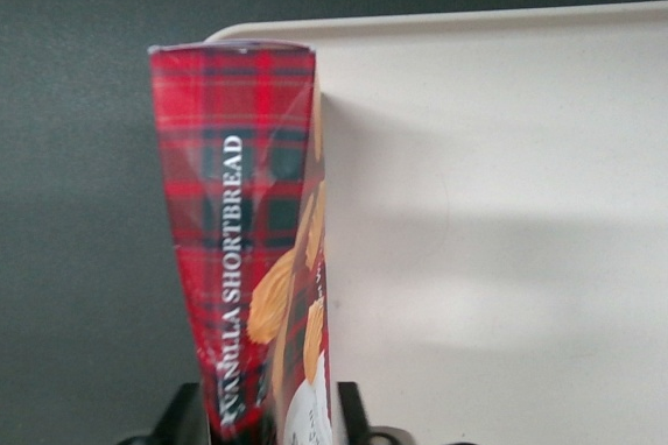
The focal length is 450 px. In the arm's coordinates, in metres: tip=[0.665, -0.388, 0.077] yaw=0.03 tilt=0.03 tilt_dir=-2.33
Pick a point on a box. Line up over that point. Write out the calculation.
Box: pixel (247, 261)
Spot straight below the gripper: (264, 401)
Offset right in the picture ≈ 0.002 m
Offset up in the picture ≈ 0.061 m
Picture right, in the arm's axes = (cos(yaw), sin(yaw)) = (cos(0.03), sin(0.03)) = (1.000, 0.030)
Picture up, in the arm's axes = (-sin(yaw), cos(yaw)) = (-0.030, 1.000)
Move = offset right · picture right + offset up · picture up = 0.002 · (1.000, 0.030) + 0.061 · (-0.030, 1.000) = (0.000, 0.061) m
Target = tip + move = (0.665, -0.388) + (0.000, 0.061) = (0.665, -0.327) m
Length of the move = √(0.000² + 0.061²) = 0.061 m
Lined up before the move (within 0.02 m)? 0.061 ≥ 0.02, so no
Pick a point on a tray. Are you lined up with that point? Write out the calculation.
Tray: pixel (505, 261)
Spot straight below the gripper: (264, 401)
Offset right in the picture ≈ 0.111 m
Offset up in the picture ≈ 0.038 m
Picture right, in the arm's axes = (cos(yaw), sin(yaw)) = (cos(0.03), sin(0.03)) = (1.000, 0.030)
Picture up, in the arm's axes = (-sin(yaw), cos(yaw)) = (-0.030, 1.000)
Move = offset right · picture right + offset up · picture up = 0.111 · (1.000, 0.030) + 0.038 · (-0.030, 1.000) = (0.110, 0.041) m
Target = tip + move = (0.665, -0.388) + (0.110, 0.041) = (0.775, -0.347) m
Length of the move = √(0.110² + 0.041²) = 0.117 m
Lined up (within 0.02 m)? 0.117 ≥ 0.02, so no
